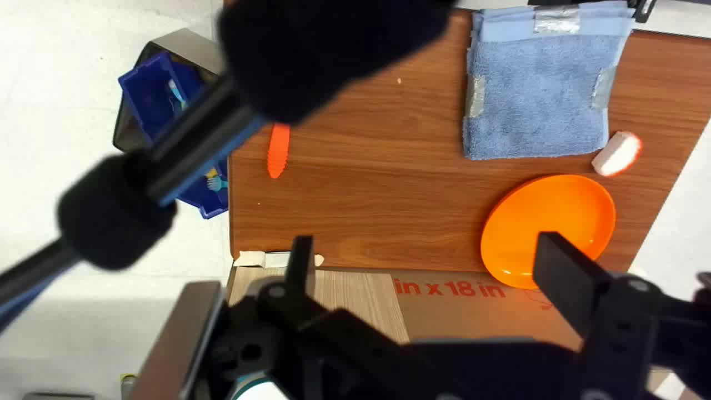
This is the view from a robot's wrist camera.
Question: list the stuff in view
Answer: An orange plate, a blue towel with tape on it, a white and orange-red item, an orange utensil-like piece, blue bins, printed cardboard, a brown wood-grain surface and black gripper parts.

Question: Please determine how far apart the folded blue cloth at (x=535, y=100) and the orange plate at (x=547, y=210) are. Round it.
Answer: 16 centimeters.

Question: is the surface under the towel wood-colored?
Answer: Yes, it's a brown wood-grain surface.

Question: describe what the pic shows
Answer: A wrist or gripper camera looks down at a brown wood-grain surface with an orange plate, a taped-down blue towel and a few small items, with dark gripper parts in the foreground.

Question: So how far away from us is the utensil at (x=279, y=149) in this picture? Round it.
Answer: 49 centimeters.

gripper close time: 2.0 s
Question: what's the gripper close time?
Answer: The gripper close time is 2.0 s.

